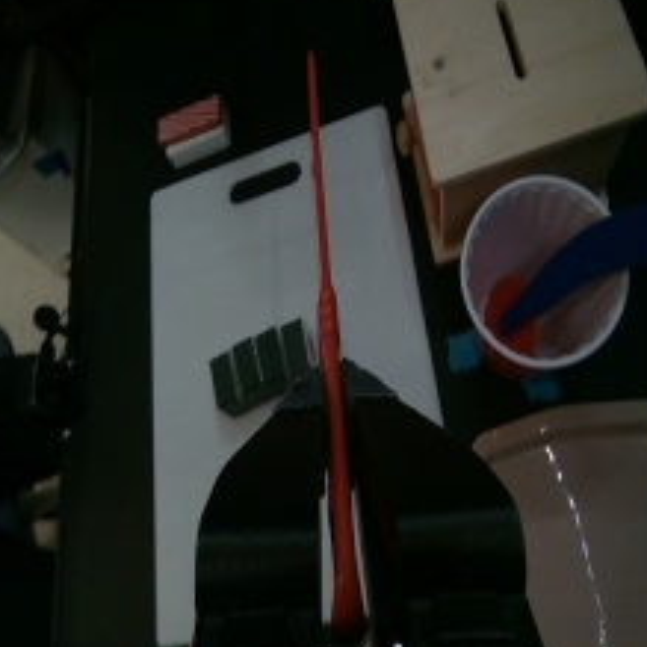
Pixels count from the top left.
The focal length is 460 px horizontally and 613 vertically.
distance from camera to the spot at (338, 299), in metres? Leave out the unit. 0.448
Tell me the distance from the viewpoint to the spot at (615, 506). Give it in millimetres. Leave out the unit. 350
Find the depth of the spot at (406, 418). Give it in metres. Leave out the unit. 0.100
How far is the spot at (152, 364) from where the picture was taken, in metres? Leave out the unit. 0.473
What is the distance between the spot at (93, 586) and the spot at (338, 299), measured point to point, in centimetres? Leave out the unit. 30.9
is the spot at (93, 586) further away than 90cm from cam no
